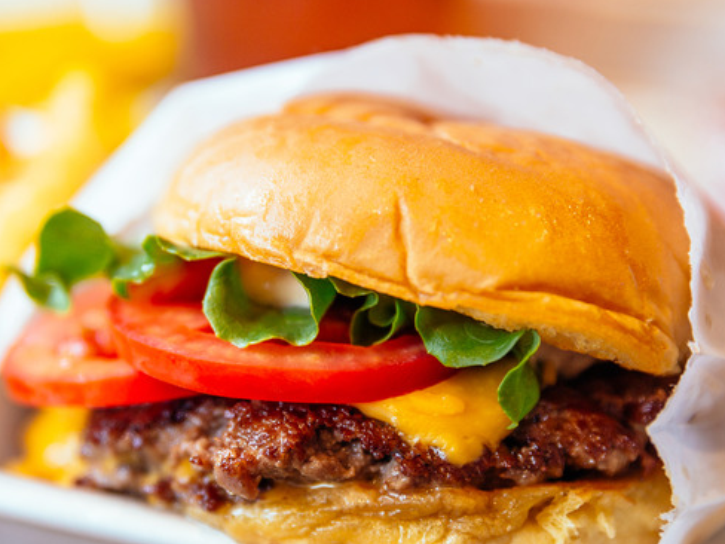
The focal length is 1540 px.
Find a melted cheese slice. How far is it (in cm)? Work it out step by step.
Position in the image: (412, 413)
Edges: (24, 449), (501, 409)
Size in pixels = √((501 − 24)² + (449 − 409)²) = 479 px
True size ≈ 8.8 cm
Depth = focal length × true size / size in pixels = 1540 × 8.8 / 479 = 28.3 cm
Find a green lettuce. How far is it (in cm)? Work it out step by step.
Position in the image: (290, 324)
Edges: (40, 248), (531, 369)
Size in pixels = √((531 − 40)² + (369 − 248)²) = 506 px
True size ≈ 9.5 cm
Depth = focal length × true size / size in pixels = 1540 × 9.5 / 506 = 28.9 cm
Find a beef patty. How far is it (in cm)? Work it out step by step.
Position in the image: (366, 445)
Edges: (85, 458), (642, 431)
Size in pixels = √((642 − 85)² + (458 − 431)²) = 558 px
True size ≈ 10.4 cm
Depth = focal length × true size / size in pixels = 1540 × 10.4 / 558 = 28.7 cm
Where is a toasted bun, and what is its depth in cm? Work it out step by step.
Position in the image: (449, 220)
Edges: (186, 162), (685, 274)
Size in pixels = √((685 − 186)² + (274 − 162)²) = 511 px
True size ≈ 9.2 cm
Depth = focal length × true size / size in pixels = 1540 × 9.2 / 511 = 27.7 cm
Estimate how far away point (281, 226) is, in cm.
27.5
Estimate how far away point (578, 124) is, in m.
0.323
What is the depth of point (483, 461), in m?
0.282
